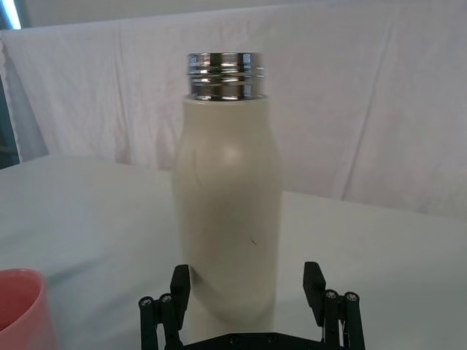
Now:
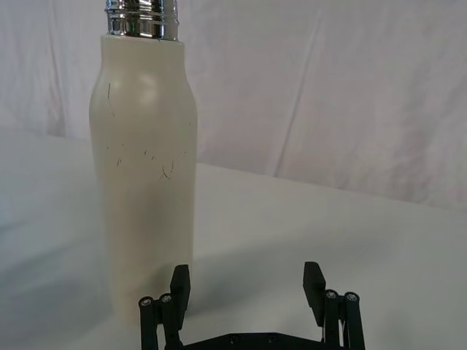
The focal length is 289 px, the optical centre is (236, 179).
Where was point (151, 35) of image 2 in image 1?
[235, 97]
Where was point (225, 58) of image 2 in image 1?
[284, 78]
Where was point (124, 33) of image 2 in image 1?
[207, 98]
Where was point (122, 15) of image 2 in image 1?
[205, 80]
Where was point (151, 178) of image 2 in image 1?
[235, 242]
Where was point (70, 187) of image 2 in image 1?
[140, 218]
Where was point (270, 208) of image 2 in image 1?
[342, 238]
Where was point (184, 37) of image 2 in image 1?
hidden
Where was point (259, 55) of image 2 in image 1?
[320, 72]
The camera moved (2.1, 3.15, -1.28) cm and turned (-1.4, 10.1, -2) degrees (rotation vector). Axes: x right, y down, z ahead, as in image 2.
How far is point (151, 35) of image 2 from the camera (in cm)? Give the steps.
Same point in image 1: (235, 97)
Lens distortion: small
Without the rotation = (235, 97) rotated by (1.4, -10.1, 2) degrees = (186, 87)
Shift in y = 87 - 35 = 52 px
Pixels from centre = 87 - 179 = -92 px
Depth = (focal length · move down - pixels from centre · move ahead) / shift = (289 · 3.15 - (-92) · (-1.28)) / 52 = (910.35 - 117.76) / 52 = 792.59 / 52 = 15.2 cm
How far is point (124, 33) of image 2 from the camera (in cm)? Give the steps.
Same point in image 1: (207, 98)
Lens distortion: small
Without the rotation = (207, 98) rotated by (1.4, -10.1, 2) degrees = (157, 86)
Shift in y = 86 - 33 = 53 px
Pixels from centre = 86 - 179 = -93 px
Depth = (focal length · move down - pixels from centre · move ahead) / shift = (289 · 3.15 - (-93) · (-1.28)) / 53 = (910.35 - 119.04) / 53 = 791.31 / 53 = 14.9 cm
